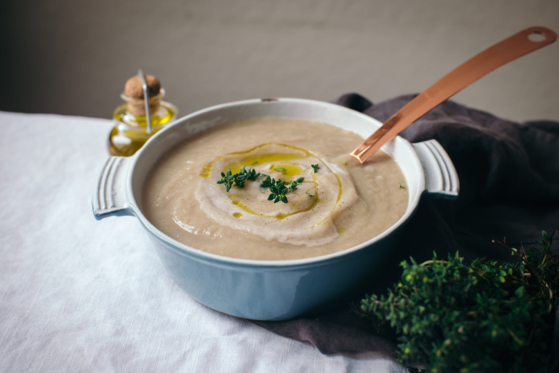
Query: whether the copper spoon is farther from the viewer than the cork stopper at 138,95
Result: No
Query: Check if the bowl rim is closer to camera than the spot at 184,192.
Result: Yes
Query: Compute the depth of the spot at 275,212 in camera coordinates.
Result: 18.9 inches
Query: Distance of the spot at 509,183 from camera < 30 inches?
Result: Yes
